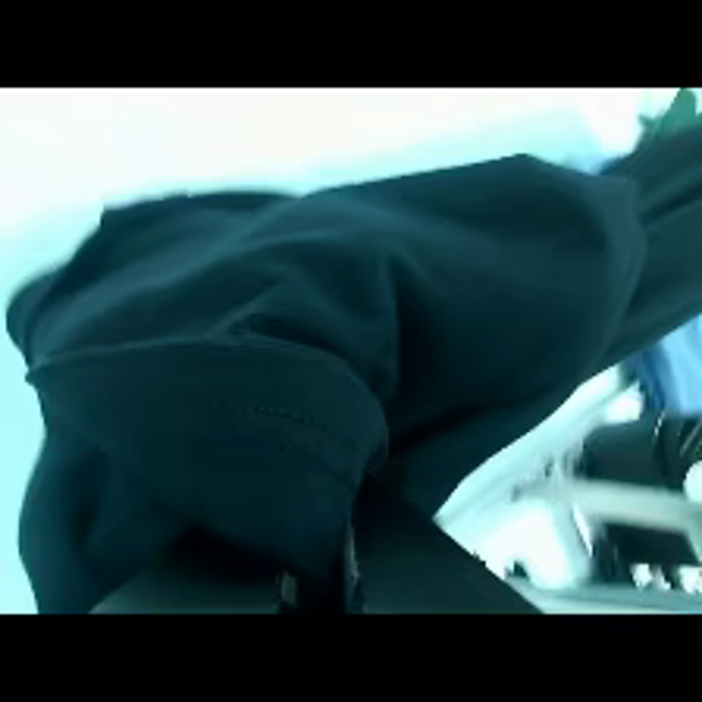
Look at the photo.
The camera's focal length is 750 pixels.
Input: Depth-wise, which is further back, the spot at x=242, y=155 or the spot at x=484, y=117?
Output: the spot at x=484, y=117
Input: closest to cam between the spot at x=440, y=139 and the spot at x=597, y=123?
Output: the spot at x=440, y=139
Input: What distance separates the spot at x=440, y=139 from the spot at x=484, y=117?
Output: 66 mm
Input: The spot at x=396, y=139 further away than the spot at x=126, y=183?
Output: yes
Input: What's the depth to the spot at x=123, y=164?
Output: 466 mm
Input: Estimate the distance that separates the spot at x=126, y=183 and the spot at x=396, y=139.
Output: 238 mm
